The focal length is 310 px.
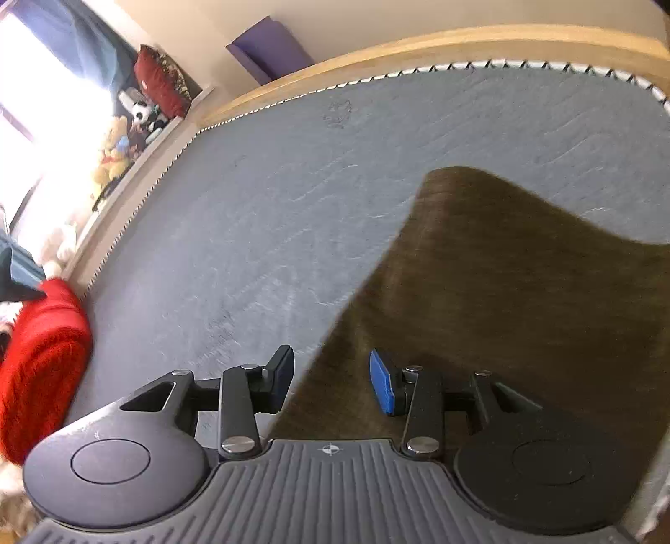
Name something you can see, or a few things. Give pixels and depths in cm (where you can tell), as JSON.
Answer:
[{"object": "mattress", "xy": [293, 209]}, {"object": "pants", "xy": [502, 293]}, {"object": "purple panel", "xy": [267, 46], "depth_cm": 91.4}]

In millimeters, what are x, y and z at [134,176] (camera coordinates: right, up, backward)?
(-849, 451, -1064)

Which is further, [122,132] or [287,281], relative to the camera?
[122,132]

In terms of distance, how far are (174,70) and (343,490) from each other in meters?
1.572

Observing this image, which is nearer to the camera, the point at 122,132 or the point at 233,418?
the point at 233,418

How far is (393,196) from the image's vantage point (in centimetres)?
30.4

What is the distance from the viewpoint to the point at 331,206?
1.160 feet

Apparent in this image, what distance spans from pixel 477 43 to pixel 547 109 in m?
0.181

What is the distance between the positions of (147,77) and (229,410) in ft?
5.030

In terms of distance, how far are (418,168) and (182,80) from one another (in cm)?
134.8

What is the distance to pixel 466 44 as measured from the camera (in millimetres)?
334

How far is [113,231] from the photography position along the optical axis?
41.38 inches

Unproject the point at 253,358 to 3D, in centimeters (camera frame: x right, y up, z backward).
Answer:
(-8.4, -7.8, -30.7)

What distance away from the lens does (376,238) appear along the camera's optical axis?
288mm

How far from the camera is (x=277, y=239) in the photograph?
38.4 cm

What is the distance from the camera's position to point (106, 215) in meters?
1.021

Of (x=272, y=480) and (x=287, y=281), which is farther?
(x=287, y=281)

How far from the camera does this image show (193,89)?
44.25 inches
